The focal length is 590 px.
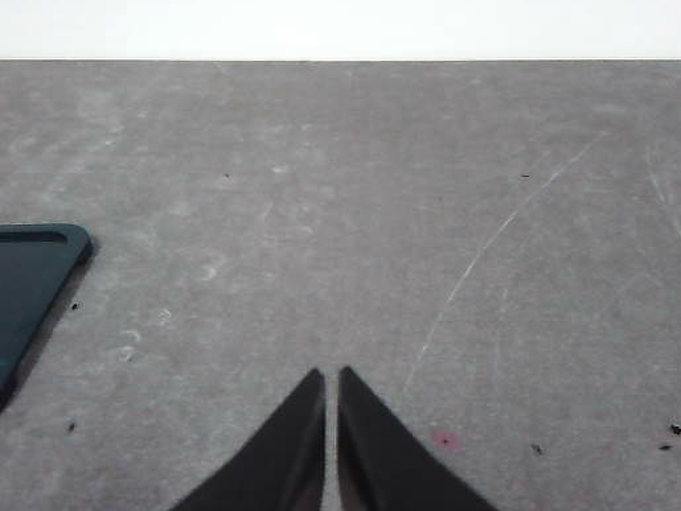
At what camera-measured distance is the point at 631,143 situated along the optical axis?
0.495m

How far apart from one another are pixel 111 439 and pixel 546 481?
6.96 inches

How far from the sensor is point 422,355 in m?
0.292

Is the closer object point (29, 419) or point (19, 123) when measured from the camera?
point (29, 419)

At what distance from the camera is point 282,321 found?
0.312 meters

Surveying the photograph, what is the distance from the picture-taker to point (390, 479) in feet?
0.263

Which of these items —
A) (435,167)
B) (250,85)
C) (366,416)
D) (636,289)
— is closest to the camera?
(366,416)

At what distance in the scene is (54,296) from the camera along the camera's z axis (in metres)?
0.319

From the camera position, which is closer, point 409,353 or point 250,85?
point 409,353

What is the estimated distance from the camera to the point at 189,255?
0.360 meters

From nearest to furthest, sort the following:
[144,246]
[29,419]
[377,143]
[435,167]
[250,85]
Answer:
[29,419]
[144,246]
[435,167]
[377,143]
[250,85]

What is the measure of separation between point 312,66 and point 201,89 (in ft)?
0.438

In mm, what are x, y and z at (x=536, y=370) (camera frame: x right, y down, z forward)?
(92, 54, 285)

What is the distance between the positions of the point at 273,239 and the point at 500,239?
0.143 metres

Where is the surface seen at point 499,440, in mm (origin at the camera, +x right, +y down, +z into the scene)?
(66, 77, 252)

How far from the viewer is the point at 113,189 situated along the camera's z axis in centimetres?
42.8

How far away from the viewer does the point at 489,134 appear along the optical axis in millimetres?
512

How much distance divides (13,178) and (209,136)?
15.3 centimetres

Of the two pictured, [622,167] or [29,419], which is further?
[622,167]

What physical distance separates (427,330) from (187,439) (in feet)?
0.421

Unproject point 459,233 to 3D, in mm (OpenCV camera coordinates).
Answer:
(76, -14, 382)

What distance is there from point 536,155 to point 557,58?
26.2 cm

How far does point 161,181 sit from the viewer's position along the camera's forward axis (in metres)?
0.438
